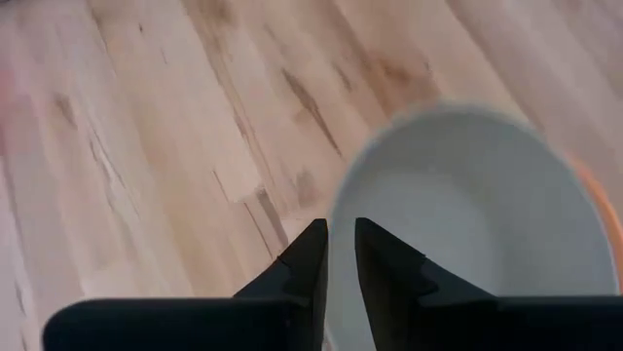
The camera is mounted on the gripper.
Prompt: How far is the spot at pixel [496, 94] from where the picture was taken? In mm, please. Digits only.
Response: 266

Prompt: How far is the spot at pixel [194, 179] from me, looking through this camera? In mm, please. Digits only.
Response: 275

Prompt: how far away is the spot at pixel [308, 277] from the camera in this shot
In mm, please. Digits only.
Response: 64

Prompt: Estimate the distance between the camera and the spot at pixel [202, 241]. In mm, please. Digits only.
Response: 263

Prompt: depth from camera for the spot at pixel [421, 47]
In mm, please. Digits only.
Response: 282

Prompt: Looking at this photo, what's the depth of the spot at pixel [296, 45]? In mm, please. Digits only.
Response: 294

